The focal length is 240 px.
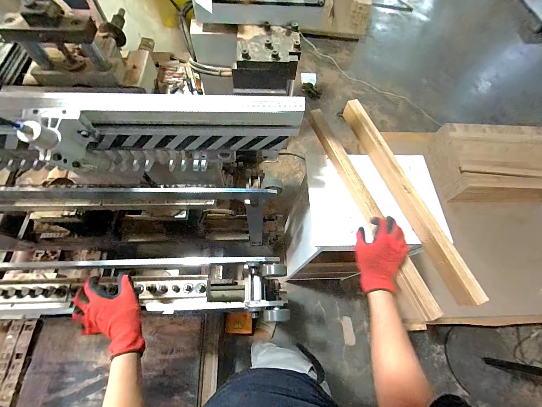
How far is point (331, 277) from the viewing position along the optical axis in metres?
1.31

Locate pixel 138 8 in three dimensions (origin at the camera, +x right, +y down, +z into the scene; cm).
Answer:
(-70.6, -103.7, 128.5)

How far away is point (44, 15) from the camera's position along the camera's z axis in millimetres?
544

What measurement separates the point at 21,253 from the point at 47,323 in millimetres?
415

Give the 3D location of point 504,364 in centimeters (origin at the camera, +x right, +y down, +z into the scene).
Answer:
(127.2, 87.5, 131.1)

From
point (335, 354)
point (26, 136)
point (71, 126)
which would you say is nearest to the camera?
point (26, 136)

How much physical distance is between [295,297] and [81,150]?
1.23m

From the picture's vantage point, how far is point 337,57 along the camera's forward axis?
7.851ft

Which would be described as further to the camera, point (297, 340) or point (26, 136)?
point (297, 340)

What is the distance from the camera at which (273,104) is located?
0.46 m

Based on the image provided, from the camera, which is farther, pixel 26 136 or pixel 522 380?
pixel 522 380

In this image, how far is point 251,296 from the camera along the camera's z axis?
2.057 feet

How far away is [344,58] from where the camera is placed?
7.887 feet

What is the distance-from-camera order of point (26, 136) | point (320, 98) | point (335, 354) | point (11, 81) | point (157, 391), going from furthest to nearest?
point (320, 98) → point (335, 354) → point (157, 391) → point (11, 81) → point (26, 136)

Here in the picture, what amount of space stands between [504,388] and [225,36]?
184.5cm

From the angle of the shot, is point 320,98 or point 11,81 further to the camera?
point 320,98

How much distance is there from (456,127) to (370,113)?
25.60 inches

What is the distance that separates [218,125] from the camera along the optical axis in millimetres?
517

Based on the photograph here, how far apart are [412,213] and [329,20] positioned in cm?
239.5

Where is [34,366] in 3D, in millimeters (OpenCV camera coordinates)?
(-912, 629, 930)

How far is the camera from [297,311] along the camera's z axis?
1.37 meters

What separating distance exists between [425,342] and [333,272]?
0.67 m

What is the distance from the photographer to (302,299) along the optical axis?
4.527 feet
